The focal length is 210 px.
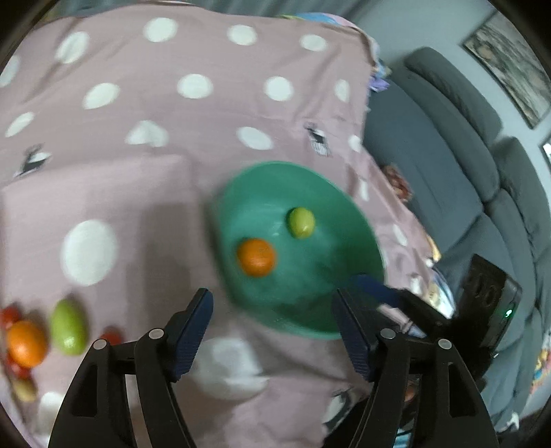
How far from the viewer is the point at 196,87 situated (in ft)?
1.124

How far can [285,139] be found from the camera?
42.3 cm

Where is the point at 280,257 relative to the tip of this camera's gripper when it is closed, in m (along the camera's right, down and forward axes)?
(0.009, -0.006, 0.139)

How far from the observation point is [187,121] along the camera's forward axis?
30.8 centimetres

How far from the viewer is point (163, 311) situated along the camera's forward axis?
0.168 meters

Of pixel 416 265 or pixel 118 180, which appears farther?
pixel 416 265

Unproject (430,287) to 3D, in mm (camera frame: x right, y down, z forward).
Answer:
(433, 142, 454)

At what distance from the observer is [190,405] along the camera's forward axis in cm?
13.2

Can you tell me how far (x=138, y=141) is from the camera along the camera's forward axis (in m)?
0.222

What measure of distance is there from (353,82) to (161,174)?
0.570m

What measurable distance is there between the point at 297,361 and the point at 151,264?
7.30 inches

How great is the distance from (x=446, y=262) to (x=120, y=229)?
0.930 meters

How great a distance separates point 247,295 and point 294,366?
10.9cm

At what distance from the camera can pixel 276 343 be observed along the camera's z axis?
208 mm

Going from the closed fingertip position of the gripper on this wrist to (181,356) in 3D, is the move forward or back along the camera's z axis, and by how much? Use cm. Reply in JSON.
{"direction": "back", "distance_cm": 6.4}

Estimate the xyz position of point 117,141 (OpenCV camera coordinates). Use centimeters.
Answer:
(-22.1, -13.4, 21.9)

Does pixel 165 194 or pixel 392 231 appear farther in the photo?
pixel 392 231

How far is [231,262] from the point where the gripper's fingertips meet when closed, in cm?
4.1

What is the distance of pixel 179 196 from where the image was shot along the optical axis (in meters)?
0.214

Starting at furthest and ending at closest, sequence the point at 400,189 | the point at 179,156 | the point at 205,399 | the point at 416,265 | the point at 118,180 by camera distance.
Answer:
the point at 400,189 → the point at 416,265 → the point at 179,156 → the point at 118,180 → the point at 205,399

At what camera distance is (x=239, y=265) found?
0.712ft

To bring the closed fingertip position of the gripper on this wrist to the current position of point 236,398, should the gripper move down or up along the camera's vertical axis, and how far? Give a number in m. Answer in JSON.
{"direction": "down", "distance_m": 0.107}

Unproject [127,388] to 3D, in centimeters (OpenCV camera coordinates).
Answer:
(-13.1, 13.8, 11.9)

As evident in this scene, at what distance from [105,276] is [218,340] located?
129 millimetres

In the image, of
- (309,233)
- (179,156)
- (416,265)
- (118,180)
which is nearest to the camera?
(118,180)

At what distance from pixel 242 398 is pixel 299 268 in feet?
0.583

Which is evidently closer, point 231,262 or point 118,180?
point 231,262
